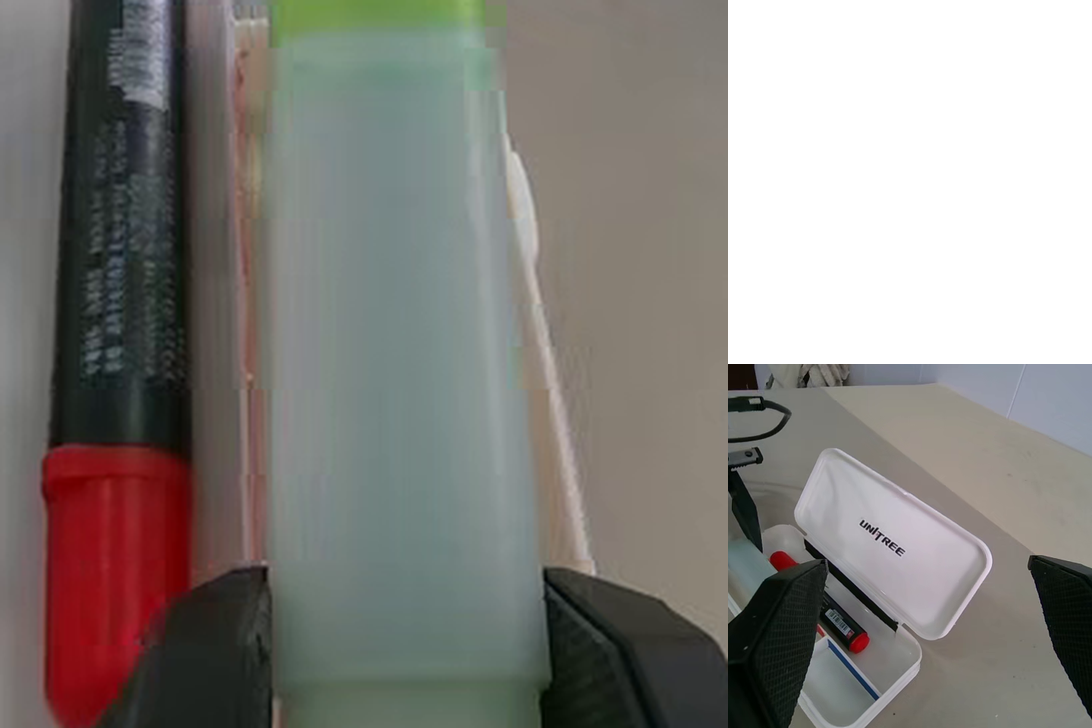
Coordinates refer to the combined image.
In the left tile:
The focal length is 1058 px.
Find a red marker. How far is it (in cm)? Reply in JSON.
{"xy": [115, 334], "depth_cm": 12.7}
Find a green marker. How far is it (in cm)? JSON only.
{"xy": [387, 488], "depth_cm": 9.8}
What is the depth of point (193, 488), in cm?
12.8
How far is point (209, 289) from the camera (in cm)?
14.3
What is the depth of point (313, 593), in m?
0.10
